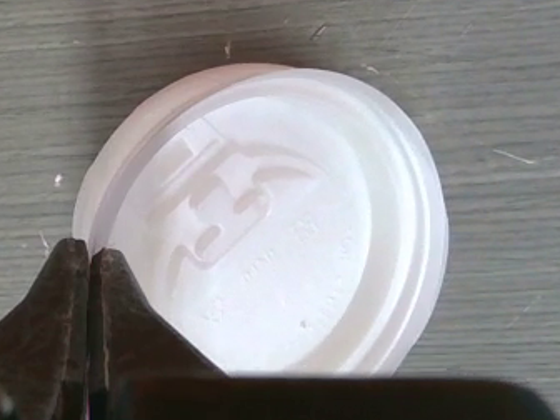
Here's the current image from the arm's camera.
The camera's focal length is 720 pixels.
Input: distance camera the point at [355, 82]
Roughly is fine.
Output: 7 inches
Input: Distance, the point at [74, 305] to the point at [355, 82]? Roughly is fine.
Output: 4 inches
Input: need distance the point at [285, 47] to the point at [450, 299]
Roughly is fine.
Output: 4 inches
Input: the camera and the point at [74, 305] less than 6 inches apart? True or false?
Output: true
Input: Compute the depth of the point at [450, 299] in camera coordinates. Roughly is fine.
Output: 9 inches
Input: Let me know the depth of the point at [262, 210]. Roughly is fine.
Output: 7 inches
